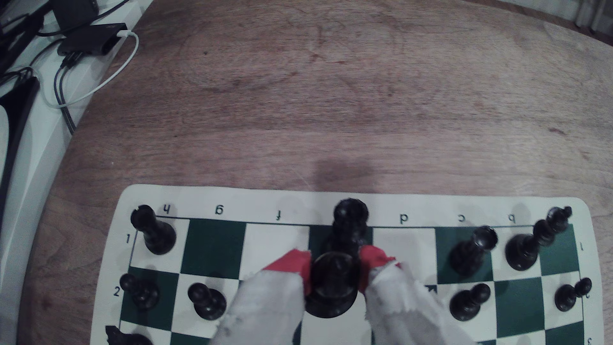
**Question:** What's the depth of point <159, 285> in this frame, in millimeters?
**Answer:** Approximately 211 millimeters.

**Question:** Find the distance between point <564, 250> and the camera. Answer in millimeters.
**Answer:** It's 216 millimeters away.

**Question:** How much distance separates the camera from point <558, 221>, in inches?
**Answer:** It's about 6.7 inches away.

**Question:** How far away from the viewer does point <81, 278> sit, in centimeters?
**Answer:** About 21.0 centimeters.

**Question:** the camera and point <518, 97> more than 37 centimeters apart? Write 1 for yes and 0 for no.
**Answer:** 0

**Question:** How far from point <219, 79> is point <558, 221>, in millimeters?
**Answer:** approx 264 millimeters

